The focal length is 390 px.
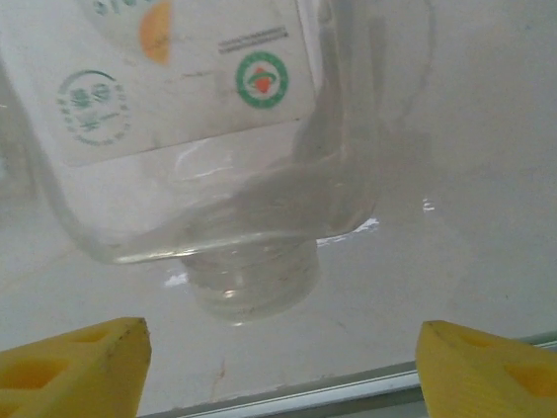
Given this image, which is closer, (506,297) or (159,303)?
(506,297)

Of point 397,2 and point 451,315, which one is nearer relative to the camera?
point 397,2

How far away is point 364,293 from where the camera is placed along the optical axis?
148 millimetres

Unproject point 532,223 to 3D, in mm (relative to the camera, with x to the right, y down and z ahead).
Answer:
(86, 5, 130)

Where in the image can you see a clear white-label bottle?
(182,111)

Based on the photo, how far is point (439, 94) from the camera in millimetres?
120

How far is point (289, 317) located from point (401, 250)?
5.1 cm

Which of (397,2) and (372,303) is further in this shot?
(372,303)

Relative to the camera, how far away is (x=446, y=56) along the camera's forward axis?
0.380ft

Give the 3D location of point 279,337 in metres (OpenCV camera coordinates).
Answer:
(0.001, 0.052, 0.160)

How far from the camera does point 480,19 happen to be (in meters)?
0.11

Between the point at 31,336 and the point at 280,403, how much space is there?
118 millimetres

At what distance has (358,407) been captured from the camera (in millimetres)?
167

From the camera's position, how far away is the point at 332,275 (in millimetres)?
147

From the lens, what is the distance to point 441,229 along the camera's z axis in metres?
0.14

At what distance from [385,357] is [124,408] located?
4.20 inches

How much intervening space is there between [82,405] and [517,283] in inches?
5.49

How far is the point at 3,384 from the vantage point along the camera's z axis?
0.07 meters
